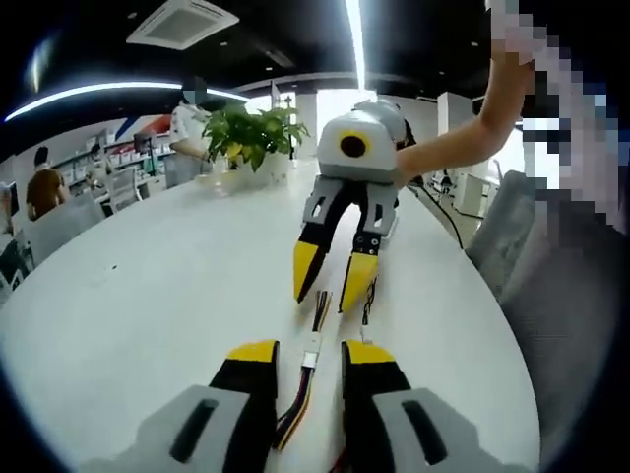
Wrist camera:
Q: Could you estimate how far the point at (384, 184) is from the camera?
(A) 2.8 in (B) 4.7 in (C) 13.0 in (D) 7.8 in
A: D
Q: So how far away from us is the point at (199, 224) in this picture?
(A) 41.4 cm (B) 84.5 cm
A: A
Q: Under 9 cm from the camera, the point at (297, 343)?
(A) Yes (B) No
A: B
